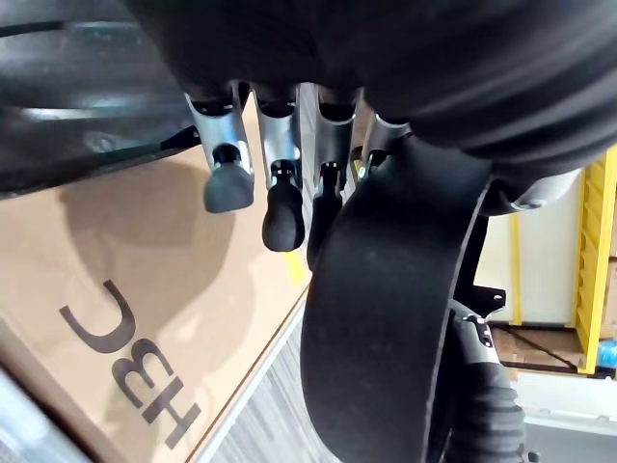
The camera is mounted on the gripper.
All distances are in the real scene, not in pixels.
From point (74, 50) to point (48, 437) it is 10 inches.
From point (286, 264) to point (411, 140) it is 12 inches.
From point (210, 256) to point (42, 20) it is 8 inches.
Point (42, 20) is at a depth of 7 inches.
